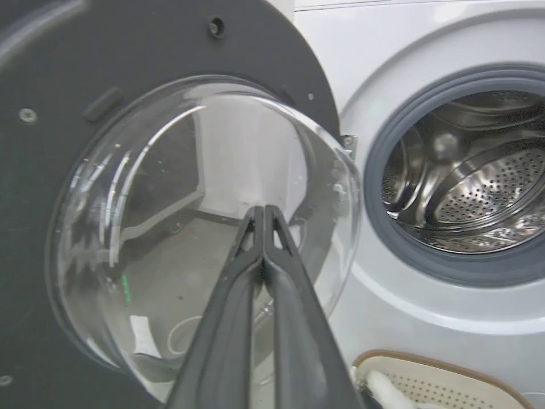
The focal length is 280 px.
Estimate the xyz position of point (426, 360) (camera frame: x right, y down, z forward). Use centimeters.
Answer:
(28.3, 28.9, 50.9)

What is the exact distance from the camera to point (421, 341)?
1.677 feet

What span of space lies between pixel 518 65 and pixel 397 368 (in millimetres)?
525

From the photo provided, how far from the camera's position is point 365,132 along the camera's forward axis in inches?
17.08

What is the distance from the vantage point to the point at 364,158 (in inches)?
17.65

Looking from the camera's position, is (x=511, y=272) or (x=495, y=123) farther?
(x=495, y=123)

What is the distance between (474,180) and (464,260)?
303 millimetres

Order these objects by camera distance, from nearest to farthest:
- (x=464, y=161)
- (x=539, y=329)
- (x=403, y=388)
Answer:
1. (x=539, y=329)
2. (x=403, y=388)
3. (x=464, y=161)

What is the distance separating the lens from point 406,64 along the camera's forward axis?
379 mm

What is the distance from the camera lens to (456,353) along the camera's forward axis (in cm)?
49.3

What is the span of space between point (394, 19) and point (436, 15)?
5.1 centimetres

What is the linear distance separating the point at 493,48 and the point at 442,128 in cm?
36.0

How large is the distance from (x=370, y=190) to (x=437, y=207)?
40.4 centimetres

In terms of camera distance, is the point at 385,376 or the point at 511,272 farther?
the point at 385,376

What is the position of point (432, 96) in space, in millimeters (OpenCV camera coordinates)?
(224, -151, 381)

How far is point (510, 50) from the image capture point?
1.079 ft

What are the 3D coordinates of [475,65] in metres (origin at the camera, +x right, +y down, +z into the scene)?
(0.265, -0.182, 0.349)

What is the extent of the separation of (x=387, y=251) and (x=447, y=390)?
0.28 meters

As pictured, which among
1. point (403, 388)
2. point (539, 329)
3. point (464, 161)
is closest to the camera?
point (539, 329)

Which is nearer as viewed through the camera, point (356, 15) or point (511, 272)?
point (356, 15)

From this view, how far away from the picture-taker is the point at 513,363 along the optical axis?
459 mm

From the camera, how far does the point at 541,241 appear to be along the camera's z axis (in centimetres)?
41.1

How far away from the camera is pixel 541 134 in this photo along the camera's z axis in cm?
55.5
